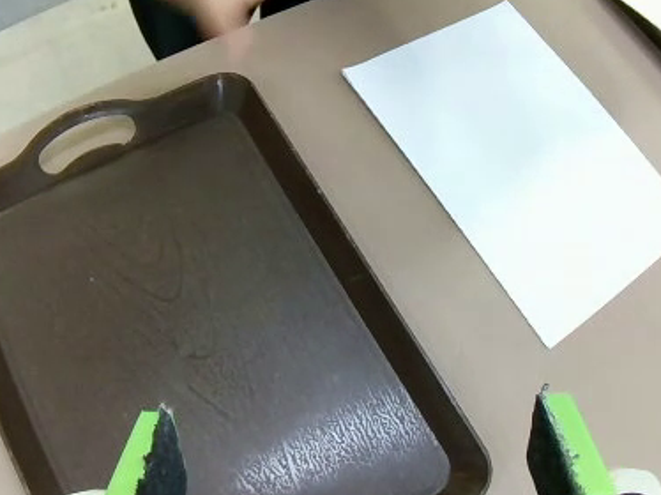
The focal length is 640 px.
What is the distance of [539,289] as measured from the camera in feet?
1.630

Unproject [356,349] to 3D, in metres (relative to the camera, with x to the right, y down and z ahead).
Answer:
(0.018, 0.074, 0.458)

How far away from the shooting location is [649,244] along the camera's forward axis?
0.525 meters

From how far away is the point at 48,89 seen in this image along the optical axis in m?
1.538

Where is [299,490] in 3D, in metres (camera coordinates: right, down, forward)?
(-0.021, 0.166, 0.415)

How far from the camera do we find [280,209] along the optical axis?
0.494 m

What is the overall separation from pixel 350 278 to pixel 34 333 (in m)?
0.239

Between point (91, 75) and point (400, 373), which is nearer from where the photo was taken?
point (400, 373)

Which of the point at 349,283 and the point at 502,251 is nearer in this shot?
the point at 349,283

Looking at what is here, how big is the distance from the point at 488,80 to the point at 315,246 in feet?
0.786

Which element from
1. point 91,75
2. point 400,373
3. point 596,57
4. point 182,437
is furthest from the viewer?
point 91,75

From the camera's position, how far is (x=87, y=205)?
1.567ft

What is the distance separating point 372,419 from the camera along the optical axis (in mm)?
439

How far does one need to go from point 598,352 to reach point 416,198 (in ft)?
0.643

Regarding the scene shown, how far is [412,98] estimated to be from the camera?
554 mm

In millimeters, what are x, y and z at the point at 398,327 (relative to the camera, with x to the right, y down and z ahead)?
(48, 57, 447)

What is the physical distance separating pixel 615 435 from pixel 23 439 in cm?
44.1

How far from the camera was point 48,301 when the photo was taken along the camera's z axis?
44.5 cm

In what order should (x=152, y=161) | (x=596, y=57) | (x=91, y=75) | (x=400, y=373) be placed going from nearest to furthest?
(x=400, y=373), (x=152, y=161), (x=596, y=57), (x=91, y=75)

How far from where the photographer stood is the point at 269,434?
1.402 feet

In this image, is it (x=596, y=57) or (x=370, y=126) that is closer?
(x=370, y=126)

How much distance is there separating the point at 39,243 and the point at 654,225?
0.528 metres
